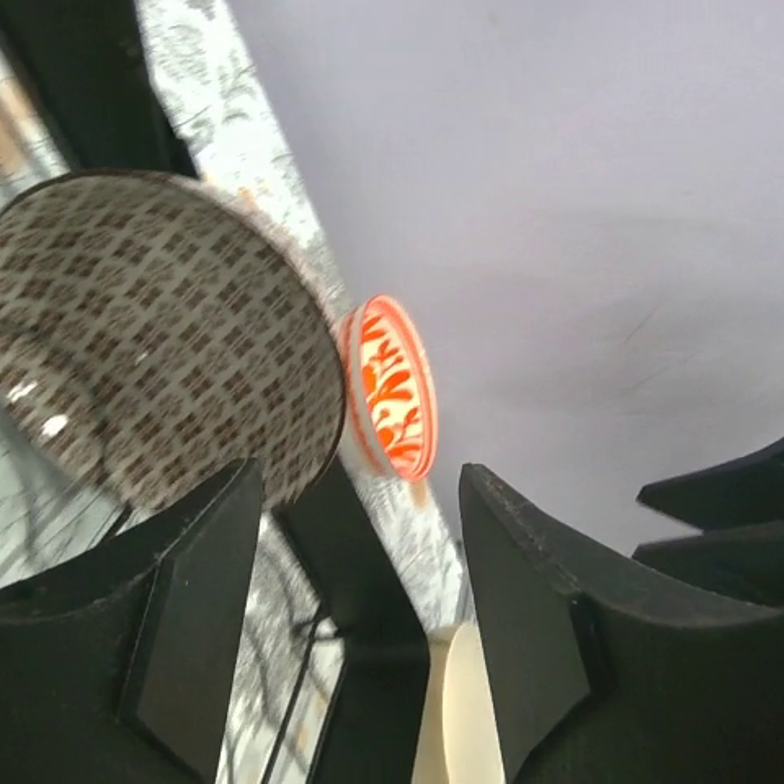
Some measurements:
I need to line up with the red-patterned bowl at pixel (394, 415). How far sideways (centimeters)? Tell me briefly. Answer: Maybe 2.1 cm right.
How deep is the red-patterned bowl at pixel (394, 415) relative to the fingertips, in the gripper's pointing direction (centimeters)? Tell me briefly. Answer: Roughly 18.9 cm.
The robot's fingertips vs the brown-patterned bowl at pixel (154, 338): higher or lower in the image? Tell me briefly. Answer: In the image, the robot's fingertips appear lower than the brown-patterned bowl at pixel (154, 338).
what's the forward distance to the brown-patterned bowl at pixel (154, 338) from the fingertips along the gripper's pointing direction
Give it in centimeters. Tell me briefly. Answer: Still 5.6 cm.
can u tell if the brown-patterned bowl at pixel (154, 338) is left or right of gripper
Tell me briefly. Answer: Going by the photo, left.
